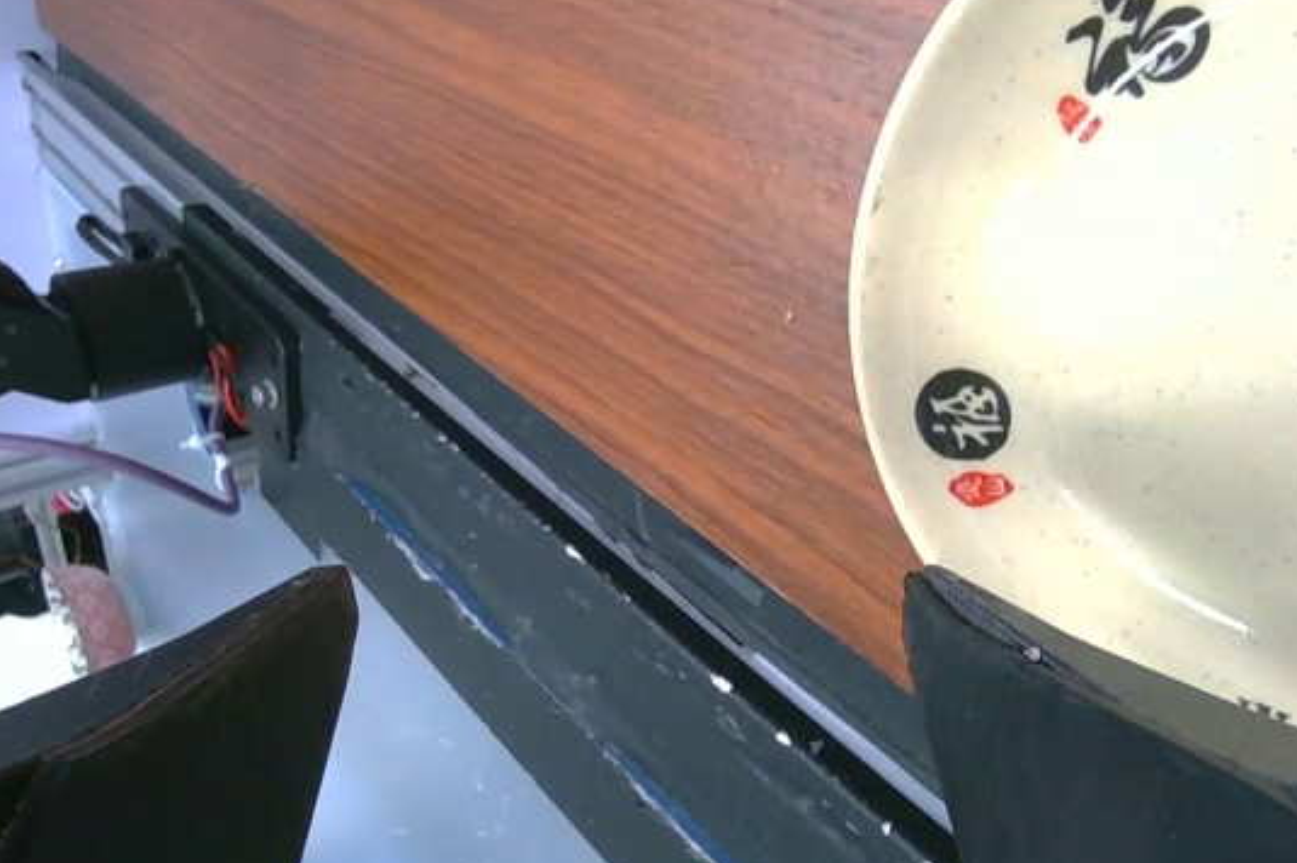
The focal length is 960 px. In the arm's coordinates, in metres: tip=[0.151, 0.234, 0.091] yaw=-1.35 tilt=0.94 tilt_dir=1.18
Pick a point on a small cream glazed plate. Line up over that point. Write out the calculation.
Small cream glazed plate: pixel (1123, 258)
Spot straight below the gripper: (866, 475)
Offset right in the image ≈ 0.035 m
Offset up in the image ≈ 0.045 m
Image right, in the arm's axes = (cos(yaw), sin(yaw)) = (cos(-1.35), sin(-1.35)) = (0.219, -0.976)
Image up, in the arm's axes = (-sin(yaw), cos(yaw)) = (0.976, 0.219)
Move = offset right * image right + offset up * image up = 0.035 * (0.219, -0.976) + 0.045 * (0.976, 0.219) = (0.052, -0.024) m
Target = tip + move = (0.151, 0.234) + (0.052, -0.024) = (0.203, 0.210) m
Length of the move = sqrt(0.052^2 + (-0.024)^2) = 0.057 m
Lined up before the move (within 0.02 m)? 0.057 >= 0.02, so no
